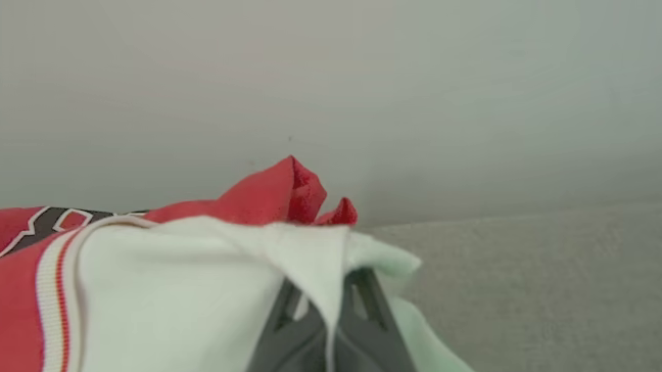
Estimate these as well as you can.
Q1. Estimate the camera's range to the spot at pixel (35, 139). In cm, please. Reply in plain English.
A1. It's roughly 40.9 centimeters from the lens.

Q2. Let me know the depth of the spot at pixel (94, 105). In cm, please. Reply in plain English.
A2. The depth is 38.6 centimeters.

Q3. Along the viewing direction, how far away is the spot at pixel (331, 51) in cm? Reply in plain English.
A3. I'd say 35.0 centimeters.

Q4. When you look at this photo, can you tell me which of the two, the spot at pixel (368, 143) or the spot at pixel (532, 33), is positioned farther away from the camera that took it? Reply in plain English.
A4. I think the spot at pixel (368, 143).

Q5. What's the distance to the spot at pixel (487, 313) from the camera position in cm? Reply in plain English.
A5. 22.0 centimeters.

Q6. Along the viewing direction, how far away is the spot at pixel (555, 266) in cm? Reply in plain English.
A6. About 23.6 centimeters.

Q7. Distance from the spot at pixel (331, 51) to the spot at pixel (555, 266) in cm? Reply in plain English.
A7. roughly 20.3 centimeters

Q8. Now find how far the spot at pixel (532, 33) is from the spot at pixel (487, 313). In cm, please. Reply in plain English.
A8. Close to 20.5 centimeters.

